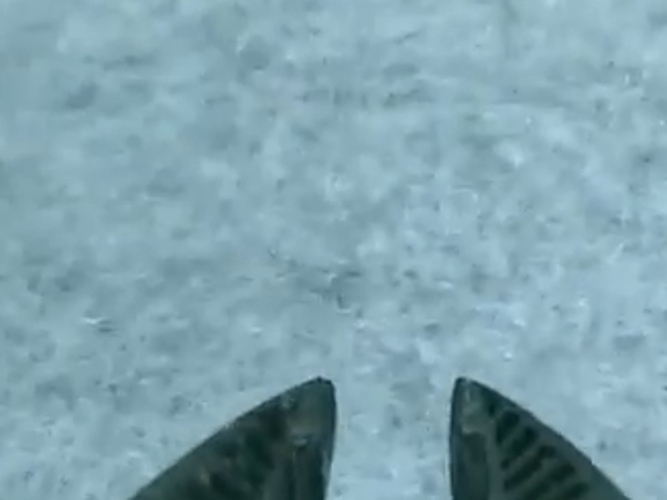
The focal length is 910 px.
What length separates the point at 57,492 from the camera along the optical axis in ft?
0.601

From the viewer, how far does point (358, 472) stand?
0.186 m

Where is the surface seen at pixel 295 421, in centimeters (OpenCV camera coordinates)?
(-0.5, 2.1, 11.4)

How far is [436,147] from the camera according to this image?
19.6cm

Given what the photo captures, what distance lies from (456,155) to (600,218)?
1.36 inches

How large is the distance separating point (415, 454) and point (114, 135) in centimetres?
9.0

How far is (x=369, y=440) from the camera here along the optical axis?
0.187m

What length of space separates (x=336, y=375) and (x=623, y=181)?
0.076 m

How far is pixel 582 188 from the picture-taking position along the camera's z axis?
0.645 feet

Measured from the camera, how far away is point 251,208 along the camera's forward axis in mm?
192

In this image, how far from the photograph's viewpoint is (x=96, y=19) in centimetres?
19.6

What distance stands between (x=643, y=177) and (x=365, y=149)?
0.062 meters

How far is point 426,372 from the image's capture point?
189 mm

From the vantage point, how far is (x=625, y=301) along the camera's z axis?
0.194m

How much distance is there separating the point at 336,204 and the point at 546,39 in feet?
0.197

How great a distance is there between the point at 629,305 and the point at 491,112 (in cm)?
5.2

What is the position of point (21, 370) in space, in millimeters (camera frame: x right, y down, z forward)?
(-60, 23, 186)

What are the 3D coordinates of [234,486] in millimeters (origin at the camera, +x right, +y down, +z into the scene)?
(-11, 26, 103)
